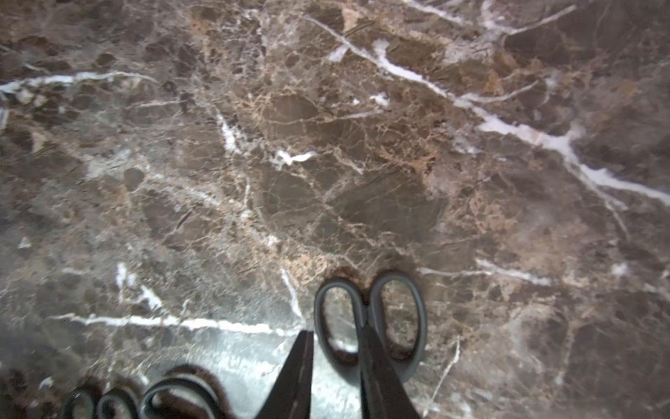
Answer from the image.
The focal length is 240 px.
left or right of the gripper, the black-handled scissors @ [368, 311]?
right
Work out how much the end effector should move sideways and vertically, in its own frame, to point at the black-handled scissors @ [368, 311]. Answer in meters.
right 0.022; down 0.033
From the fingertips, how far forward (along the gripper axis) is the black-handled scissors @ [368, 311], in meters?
0.044
